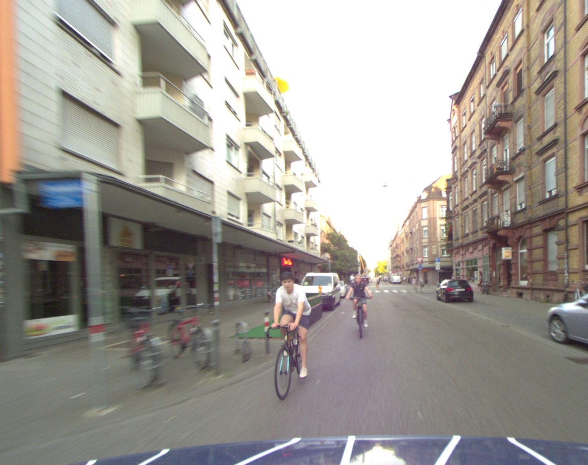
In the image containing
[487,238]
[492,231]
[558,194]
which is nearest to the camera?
[558,194]

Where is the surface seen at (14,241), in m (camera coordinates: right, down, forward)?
(-5.53, 0.29, 7.57)

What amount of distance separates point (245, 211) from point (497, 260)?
1788cm

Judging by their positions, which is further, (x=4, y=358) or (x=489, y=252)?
(x=489, y=252)

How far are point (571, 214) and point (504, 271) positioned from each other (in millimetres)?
7717

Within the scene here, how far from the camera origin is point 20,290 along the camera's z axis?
7538 mm

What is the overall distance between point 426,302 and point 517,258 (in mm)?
6331

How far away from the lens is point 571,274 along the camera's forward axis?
1178 cm

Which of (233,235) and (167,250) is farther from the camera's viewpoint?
(233,235)

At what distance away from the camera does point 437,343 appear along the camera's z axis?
278 inches

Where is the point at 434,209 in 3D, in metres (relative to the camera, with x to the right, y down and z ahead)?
(25.38, -4.18, 53.06)

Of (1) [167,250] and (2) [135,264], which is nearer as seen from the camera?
(1) [167,250]

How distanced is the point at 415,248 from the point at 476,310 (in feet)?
166

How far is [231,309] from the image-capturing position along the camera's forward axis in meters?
16.6

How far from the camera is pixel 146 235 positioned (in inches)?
442

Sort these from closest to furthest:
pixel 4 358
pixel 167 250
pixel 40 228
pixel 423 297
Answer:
pixel 4 358, pixel 40 228, pixel 167 250, pixel 423 297

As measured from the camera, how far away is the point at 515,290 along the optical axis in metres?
16.7

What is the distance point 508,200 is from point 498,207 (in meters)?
1.39

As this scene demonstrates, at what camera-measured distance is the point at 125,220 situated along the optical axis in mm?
10180

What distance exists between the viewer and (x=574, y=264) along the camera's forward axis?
11.7 metres

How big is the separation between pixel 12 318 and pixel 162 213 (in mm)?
3808

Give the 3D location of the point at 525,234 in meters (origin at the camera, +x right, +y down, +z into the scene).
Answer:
(13.38, -0.03, 16.00)

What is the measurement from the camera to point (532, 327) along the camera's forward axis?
8548 mm
